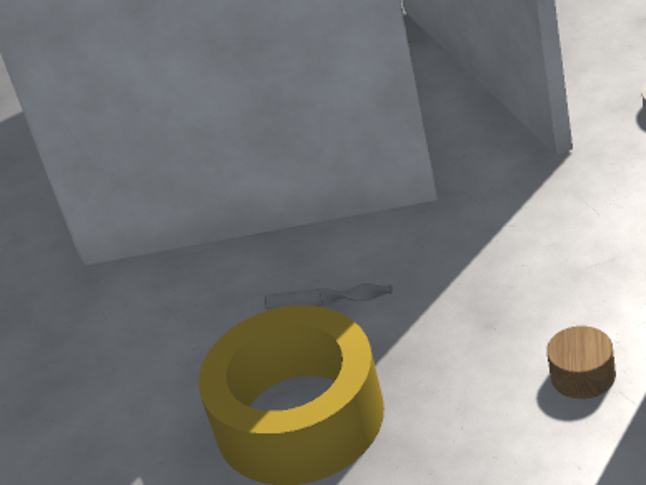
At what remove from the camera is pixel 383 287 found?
1055 mm

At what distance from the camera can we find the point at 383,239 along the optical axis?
1112 millimetres

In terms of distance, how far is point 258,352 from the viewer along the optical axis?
0.997 meters

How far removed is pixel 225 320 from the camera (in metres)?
1.077

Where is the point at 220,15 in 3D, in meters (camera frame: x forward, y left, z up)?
(1.022, 0.070, 0.155)

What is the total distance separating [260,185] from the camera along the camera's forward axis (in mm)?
1117

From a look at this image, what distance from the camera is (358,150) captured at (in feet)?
3.613

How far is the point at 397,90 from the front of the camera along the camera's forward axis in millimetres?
1069

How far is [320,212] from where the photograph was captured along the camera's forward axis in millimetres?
1136

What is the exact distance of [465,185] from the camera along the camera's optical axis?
1.141 m
